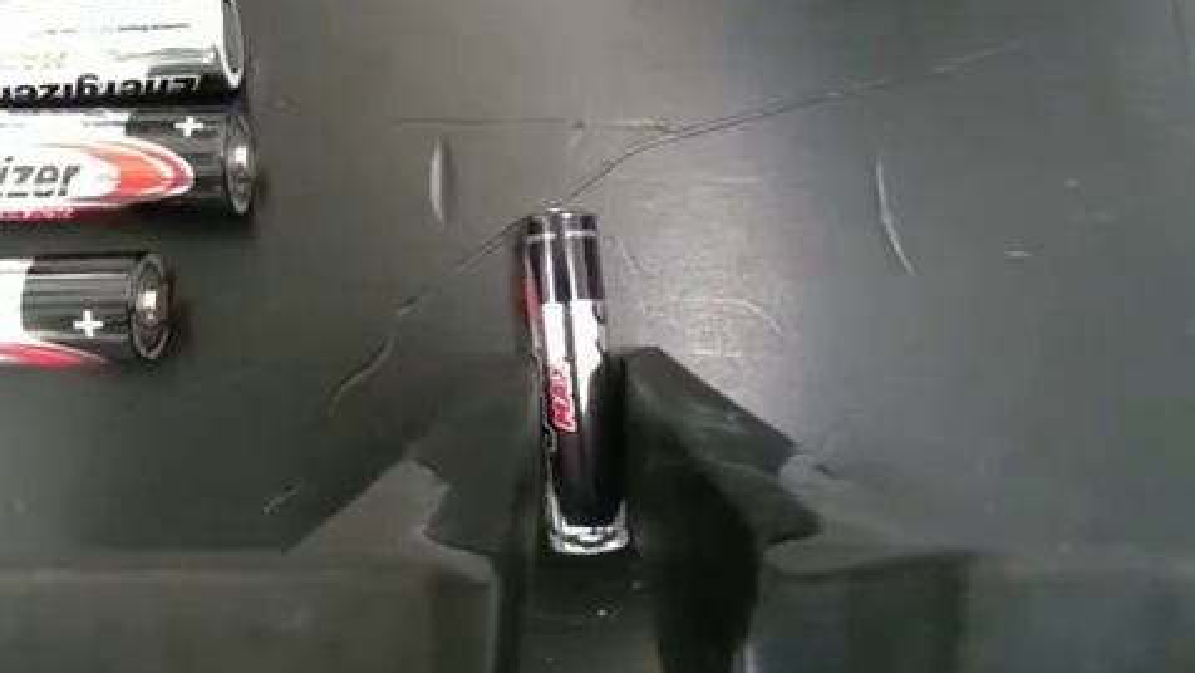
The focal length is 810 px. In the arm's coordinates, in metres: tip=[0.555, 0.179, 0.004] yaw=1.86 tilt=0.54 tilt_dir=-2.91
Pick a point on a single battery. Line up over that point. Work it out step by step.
Single battery: pixel (573, 410)
Going straight down, the gripper lands at: (571, 388)
Offset right in the image ≈ -0.001 m
Offset up in the image ≈ -0.003 m
Image right, in the arm's axes = (cos(yaw), sin(yaw)) = (cos(1.86), sin(1.86)) = (-0.285, 0.958)
Image up, in the arm's axes = (-sin(yaw), cos(yaw)) = (-0.958, -0.285)
Move = offset right × image right + offset up × image up = -0.001 × (-0.285, 0.958) + (-0.003) × (-0.958, -0.285) = (0.003, 0.000) m
Target = tip + move = (0.555, 0.179) + (0.003, 0.000) = (0.558, 0.179) m
Length of the move = √(0.003² + 0.000²) = 0.003 m
Lined up before the move (within 0.02 m)? 0.003 < 0.02, so yes
